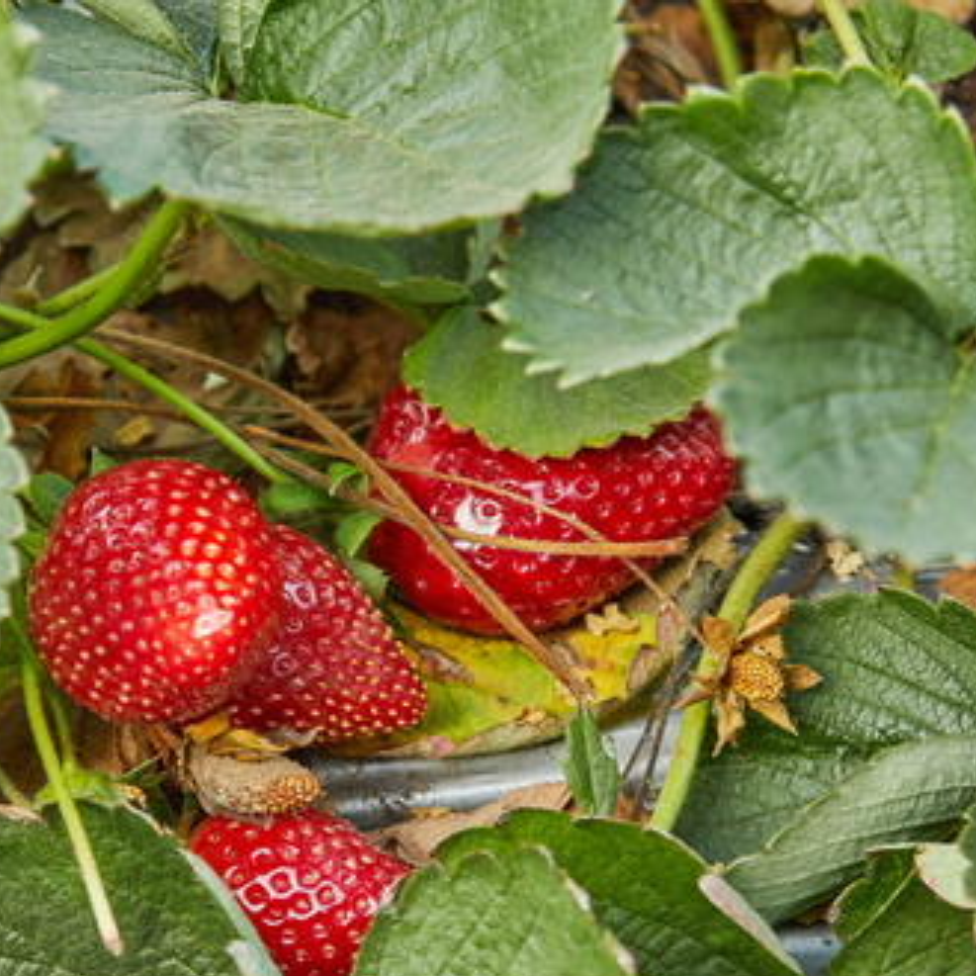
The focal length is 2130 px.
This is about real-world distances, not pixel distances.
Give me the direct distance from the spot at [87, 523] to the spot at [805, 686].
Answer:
4 inches
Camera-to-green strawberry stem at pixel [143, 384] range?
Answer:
12 inches
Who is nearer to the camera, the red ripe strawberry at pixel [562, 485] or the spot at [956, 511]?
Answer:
The spot at [956, 511]
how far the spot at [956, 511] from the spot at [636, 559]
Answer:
3 inches
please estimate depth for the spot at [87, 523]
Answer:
11 inches
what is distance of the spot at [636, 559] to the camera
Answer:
12 inches
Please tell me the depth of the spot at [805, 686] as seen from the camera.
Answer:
11 inches
